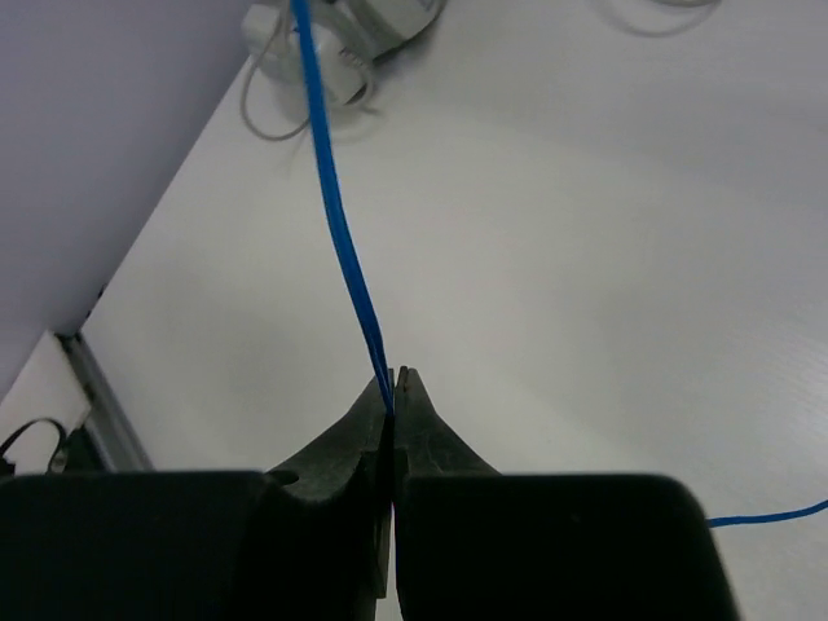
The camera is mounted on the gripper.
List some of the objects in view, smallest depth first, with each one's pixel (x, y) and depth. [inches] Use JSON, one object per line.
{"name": "white cable", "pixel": [280, 34], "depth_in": 14.5}
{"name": "white electrical device", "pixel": [349, 35], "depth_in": 14.7}

